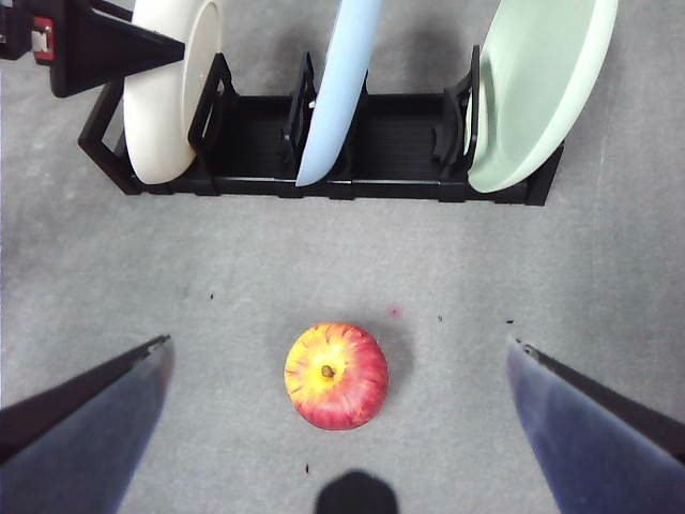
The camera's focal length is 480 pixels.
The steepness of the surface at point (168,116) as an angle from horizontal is 79 degrees.
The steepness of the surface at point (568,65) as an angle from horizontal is 78 degrees.
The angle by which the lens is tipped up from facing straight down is 28 degrees.
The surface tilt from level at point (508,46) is 63 degrees.
